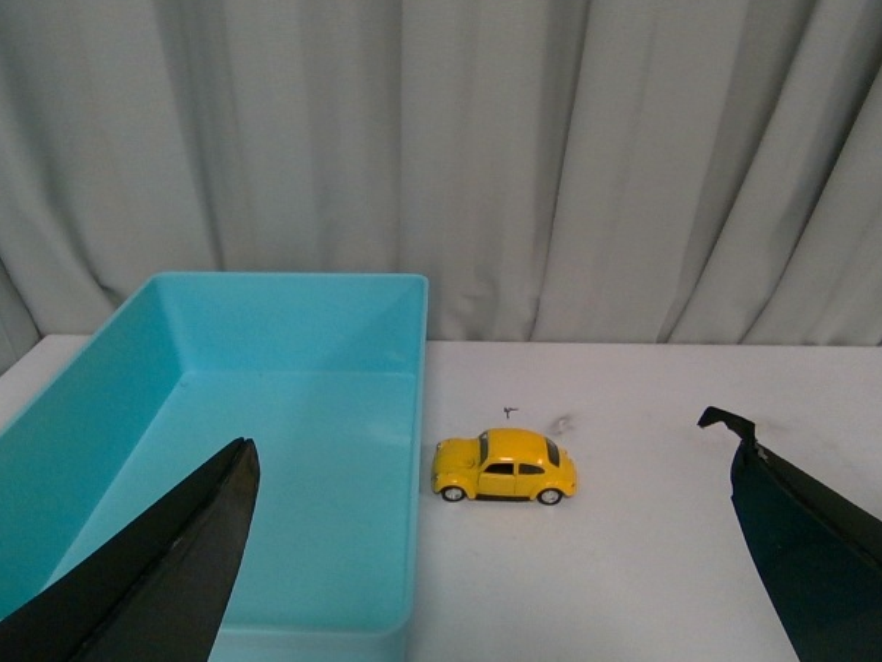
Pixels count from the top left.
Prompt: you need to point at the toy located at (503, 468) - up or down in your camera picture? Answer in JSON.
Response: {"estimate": "down"}

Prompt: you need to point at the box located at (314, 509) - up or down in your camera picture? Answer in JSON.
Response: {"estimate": "down"}

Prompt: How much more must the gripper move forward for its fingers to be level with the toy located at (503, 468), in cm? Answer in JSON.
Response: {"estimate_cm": 22.8}

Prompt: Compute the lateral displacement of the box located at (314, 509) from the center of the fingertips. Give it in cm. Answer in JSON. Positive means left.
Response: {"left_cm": 9.1}

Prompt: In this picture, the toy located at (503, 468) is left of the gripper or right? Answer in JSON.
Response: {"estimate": "right"}

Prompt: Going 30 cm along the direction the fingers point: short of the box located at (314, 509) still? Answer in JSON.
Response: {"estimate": false}

